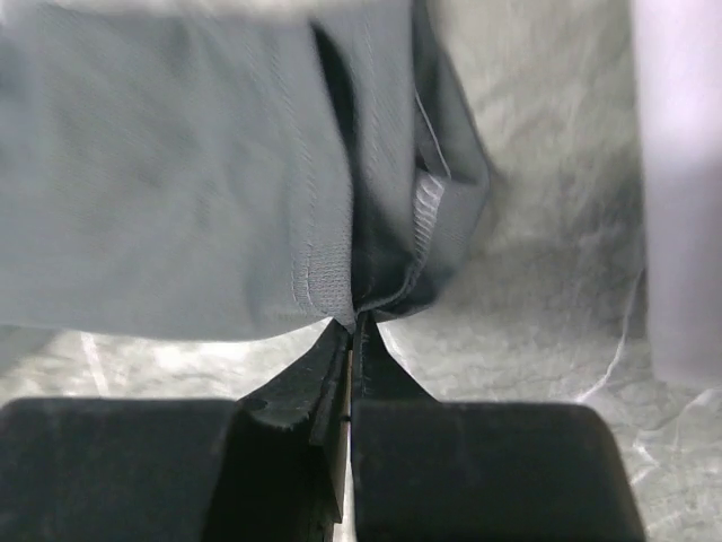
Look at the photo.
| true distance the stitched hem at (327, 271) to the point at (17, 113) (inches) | 5.3 |
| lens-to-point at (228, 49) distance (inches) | 5.6 |
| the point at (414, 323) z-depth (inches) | 6.4 |
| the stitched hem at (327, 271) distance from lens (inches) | 5.8 |
